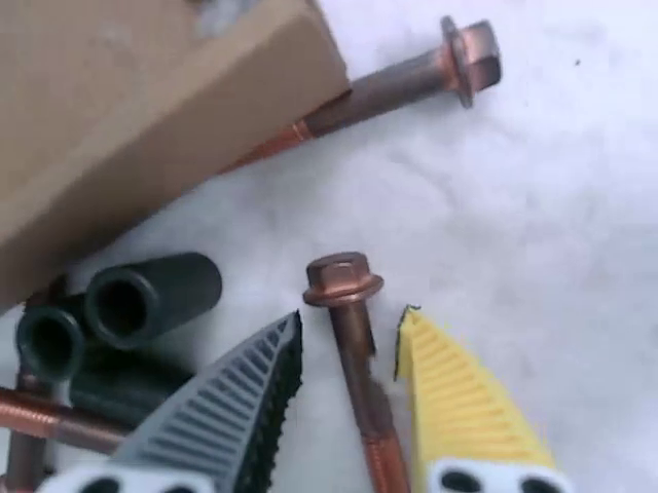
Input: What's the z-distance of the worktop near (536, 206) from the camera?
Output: about 4.9 inches
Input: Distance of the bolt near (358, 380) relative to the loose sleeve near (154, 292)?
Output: about 2.3 inches
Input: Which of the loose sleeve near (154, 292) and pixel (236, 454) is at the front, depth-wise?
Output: pixel (236, 454)
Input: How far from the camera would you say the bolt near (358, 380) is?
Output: about 5.1 inches
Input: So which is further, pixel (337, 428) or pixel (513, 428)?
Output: pixel (337, 428)
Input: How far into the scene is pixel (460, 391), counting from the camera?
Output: about 3.9 inches
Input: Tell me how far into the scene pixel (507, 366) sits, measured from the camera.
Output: about 5.2 inches
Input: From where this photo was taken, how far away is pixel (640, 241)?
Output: about 4.9 inches
